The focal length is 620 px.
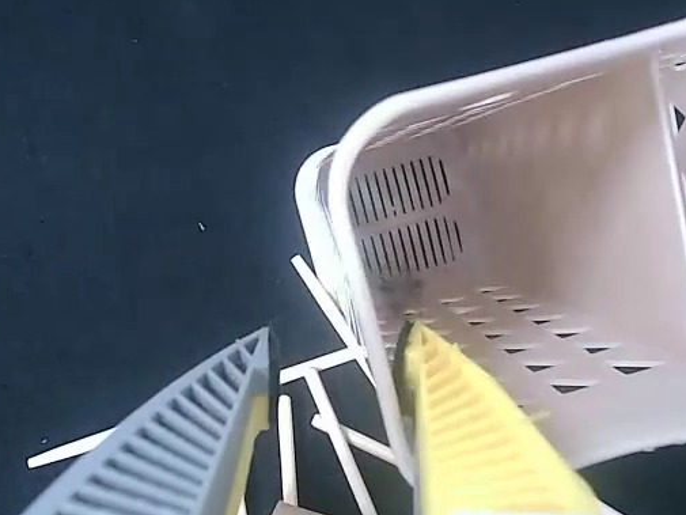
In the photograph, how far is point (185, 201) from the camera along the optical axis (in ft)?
0.893

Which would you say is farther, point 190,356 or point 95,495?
point 190,356

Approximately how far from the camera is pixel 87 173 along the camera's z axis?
273 millimetres

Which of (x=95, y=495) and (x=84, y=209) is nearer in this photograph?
(x=95, y=495)

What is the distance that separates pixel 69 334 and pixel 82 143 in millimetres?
84

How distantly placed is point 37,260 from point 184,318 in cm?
6.9

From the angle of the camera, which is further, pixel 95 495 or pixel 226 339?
pixel 226 339

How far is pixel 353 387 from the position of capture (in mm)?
263

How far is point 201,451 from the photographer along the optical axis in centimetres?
9.2

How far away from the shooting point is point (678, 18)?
0.285 metres

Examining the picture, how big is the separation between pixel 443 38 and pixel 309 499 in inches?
8.27

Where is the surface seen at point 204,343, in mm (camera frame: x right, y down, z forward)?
(-59, 37, 265)

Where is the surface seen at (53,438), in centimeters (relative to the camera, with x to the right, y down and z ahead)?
(-12.1, 7.6, 26.1)

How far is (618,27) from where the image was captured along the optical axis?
28.4cm

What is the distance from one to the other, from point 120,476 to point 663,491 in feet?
0.818

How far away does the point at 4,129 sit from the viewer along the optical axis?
0.902 feet

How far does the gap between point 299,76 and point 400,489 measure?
18.5 cm

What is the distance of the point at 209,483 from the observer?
0.284 ft

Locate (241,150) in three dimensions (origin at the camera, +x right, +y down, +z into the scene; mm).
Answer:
(-46, -48, 275)

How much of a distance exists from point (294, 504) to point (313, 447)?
2.4 centimetres

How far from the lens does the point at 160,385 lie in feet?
0.862
